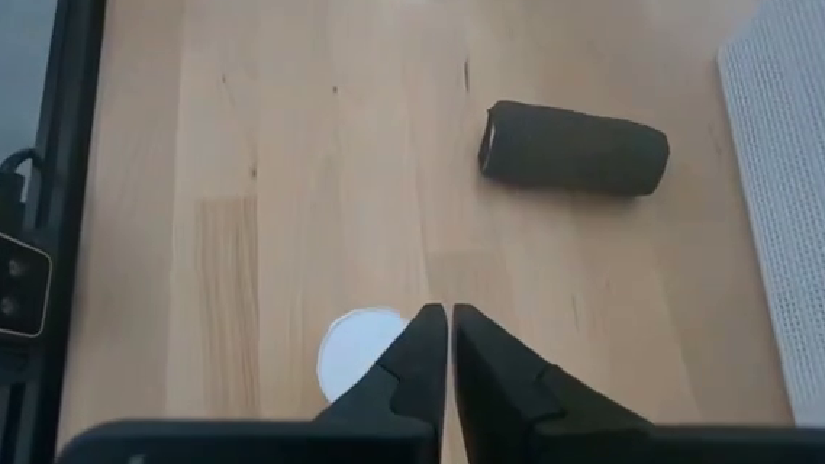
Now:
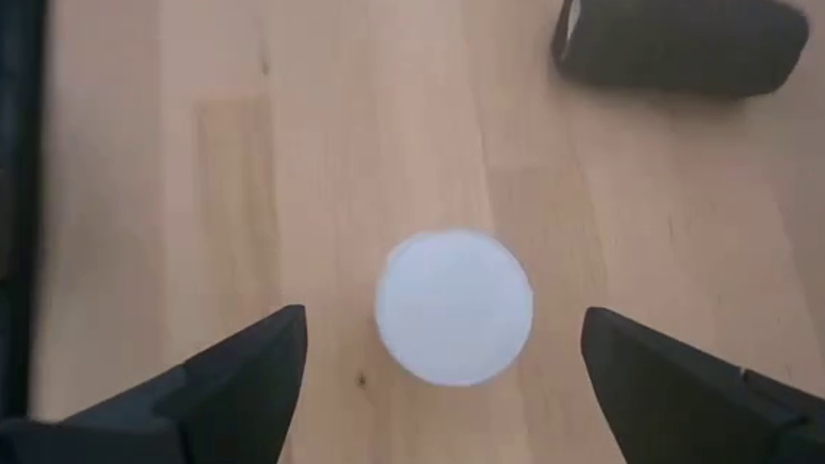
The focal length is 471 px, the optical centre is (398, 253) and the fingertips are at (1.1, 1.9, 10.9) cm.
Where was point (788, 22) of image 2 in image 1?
[650, 141]
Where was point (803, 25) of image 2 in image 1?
[665, 143]
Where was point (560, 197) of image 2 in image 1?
[484, 277]
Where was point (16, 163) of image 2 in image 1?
[61, 248]
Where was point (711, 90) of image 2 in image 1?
[602, 191]
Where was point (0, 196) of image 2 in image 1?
[49, 275]
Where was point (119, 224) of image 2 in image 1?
[135, 293]
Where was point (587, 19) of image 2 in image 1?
[501, 136]
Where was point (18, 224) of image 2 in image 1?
[59, 295]
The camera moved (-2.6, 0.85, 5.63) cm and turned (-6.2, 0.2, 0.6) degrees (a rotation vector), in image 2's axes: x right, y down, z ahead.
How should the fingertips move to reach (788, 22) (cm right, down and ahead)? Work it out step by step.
Same point in image 1: (650, 141)
Lens distortion: small
With the camera's turn undone = (650, 141) rotated by (6.2, -0.2, -0.6) degrees = (655, 83)
Disparity in x = 655 - 788 = -133 px
Pixels from centre = 655 - 398 = 257 px
Depth = (focal length * move right - pixels from centre * move ahead) / disparity = (471 * (-2.6) - 257 * 5.63) / (-133) = (-1224.6 - 1446.91) / (-133) = -2671.51 / (-133) = 20.1 cm
Right of the camera ~ 16.9 cm
Down from the camera ~ -10.0 cm
Offset = (right, down, depth) - fingertips = (16.9, -10.0, 20.1) - (1.1, 1.9, 10.9) = (15.8, -11.9, 9.2) cm
Between the fingers? no
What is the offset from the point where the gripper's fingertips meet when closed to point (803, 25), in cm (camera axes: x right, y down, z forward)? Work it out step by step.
Same point in image 1: (665, 143)
Lens distortion: small
With the camera's turn undone = (665, 143) rotated by (6.2, -0.2, -0.6) degrees = (670, 85)
Disparity in x = 670 - 803 = -133 px
Pixels from centre = 670 - 398 = 272 px
Depth = (focal length * move right - pixels from centre * move ahead) / disparity = (471 * (-2.6) - 272 * 5.63) / (-133) = (-1224.6 - 1531.36) / (-133) = -2755.96 / (-133) = 20.7 cm
Right of the camera ~ 18.1 cm
Down from the camera ~ -10.2 cm
Offset = (right, down, depth) - fingertips = (18.1, -10.2, 20.7) - (1.1, 1.9, 10.9) = (17.0, -12.1, 9.8) cm
Between the fingers? no
